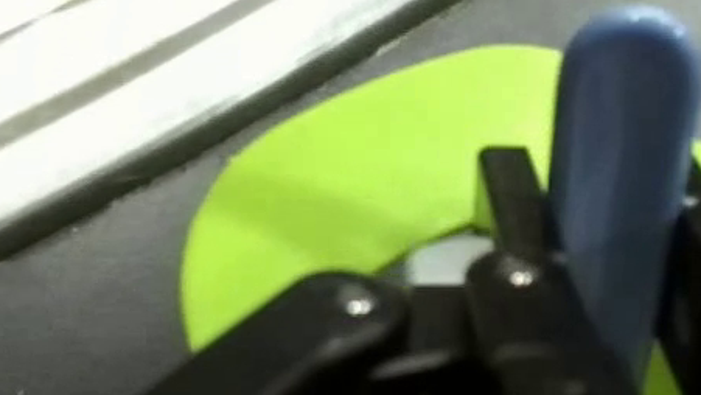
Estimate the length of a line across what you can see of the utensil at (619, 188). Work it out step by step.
True size ≈ 1.7 cm
Edge pixels: (551, 177), (683, 199)
Size in the image = √((683 - 551)² + (199 - 177)²) = 134 px
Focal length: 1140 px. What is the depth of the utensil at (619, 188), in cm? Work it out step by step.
Depth = focal length · true size / size in the image = 1140 · 1.7 / 134 = 14.5 cm
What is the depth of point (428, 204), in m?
0.19
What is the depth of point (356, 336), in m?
0.11
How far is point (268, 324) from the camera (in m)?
0.12
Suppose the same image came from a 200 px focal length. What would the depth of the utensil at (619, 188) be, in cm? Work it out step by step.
Depth = focal length · true size / size in the image = 200 · 1.7 / 134 = 2.5 cm
